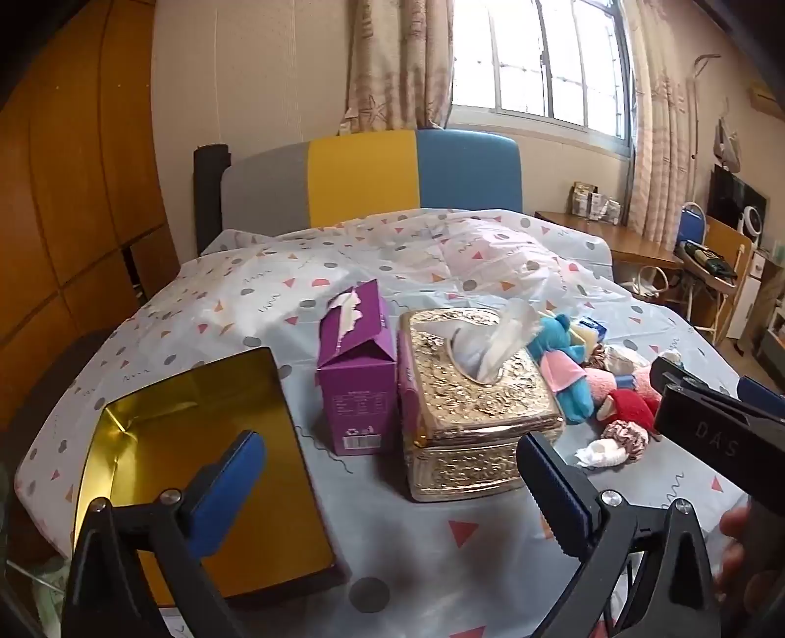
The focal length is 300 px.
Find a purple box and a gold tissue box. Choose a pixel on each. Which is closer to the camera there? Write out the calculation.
Purple box: at (355, 371), depth ≈ 22.2 cm
Gold tissue box: at (464, 426), depth ≈ 19.1 cm
Compare the depths: 19.1 < 22.2
Closer: gold tissue box
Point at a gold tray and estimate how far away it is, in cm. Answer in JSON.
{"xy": [156, 435], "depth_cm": 29.7}
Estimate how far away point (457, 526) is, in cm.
21.6
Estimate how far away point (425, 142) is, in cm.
86.2
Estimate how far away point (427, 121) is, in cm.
90.5
